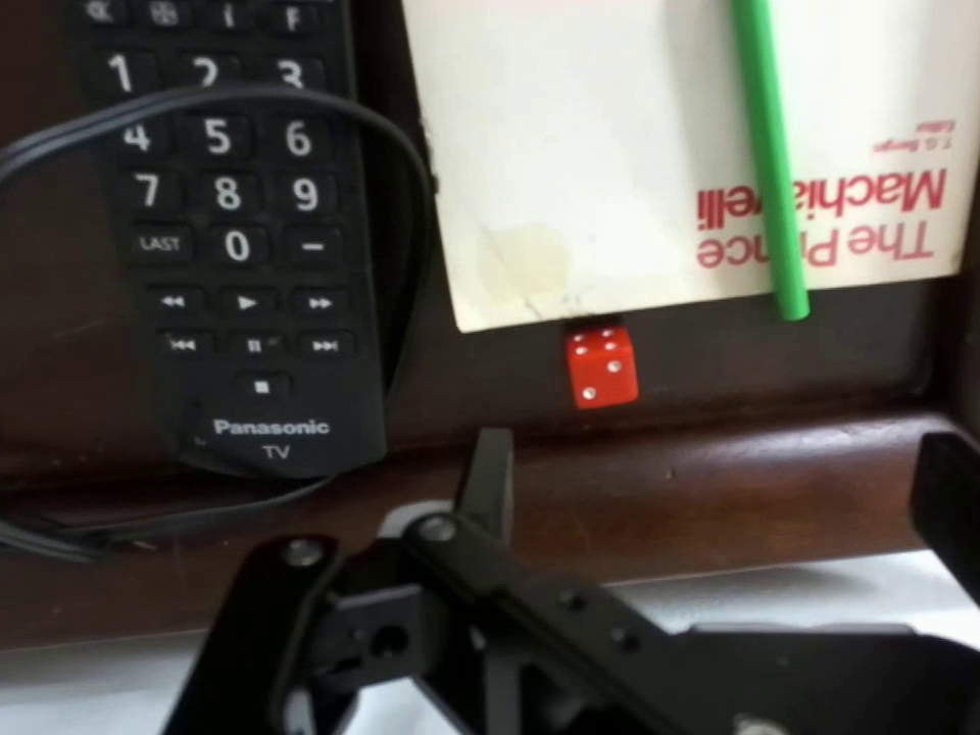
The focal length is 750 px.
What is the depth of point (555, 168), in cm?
16.8
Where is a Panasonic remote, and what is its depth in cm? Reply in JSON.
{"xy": [247, 264], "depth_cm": 15.3}
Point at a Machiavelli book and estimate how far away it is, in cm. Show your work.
Location: (584, 154)
Endpoints: (432, 166), (976, 166)
Size in pixels = 976 - 432 = 544 px
Physical size ≈ 12.4 cm
Distance = focal length · physical size / size in pixels = 750 · 12.4 / 544 = 17.1 cm
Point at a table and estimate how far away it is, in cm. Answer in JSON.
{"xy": [482, 382], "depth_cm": 19.6}
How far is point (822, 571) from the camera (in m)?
0.234
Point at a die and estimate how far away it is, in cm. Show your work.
Location: (601, 368)
Endpoints: (596, 326), (607, 406)
Size in pixels = √((607 - 596)² + (406 - 326)²) = 81 px
Physical size ≈ 2.1 cm
Distance = focal length · physical size / size in pixels = 750 · 2.1 / 81 = 19.4 cm
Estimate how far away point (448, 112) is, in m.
0.160
